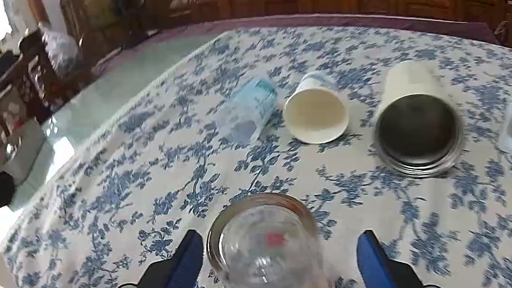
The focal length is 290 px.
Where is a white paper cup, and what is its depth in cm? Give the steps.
Location: (316, 114)
Edge pixels: (298, 84), (332, 140)
Apparent size = √((332 - 298)² + (140 - 84)²) = 66 px
True size ≈ 7.5 cm
Depth = focal length · true size / apparent size = 290 · 7.5 / 66 = 33.0 cm
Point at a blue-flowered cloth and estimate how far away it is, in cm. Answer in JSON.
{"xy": [117, 223], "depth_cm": 28.9}
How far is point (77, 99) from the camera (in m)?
0.690
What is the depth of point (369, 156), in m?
0.302
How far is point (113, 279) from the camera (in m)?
0.235
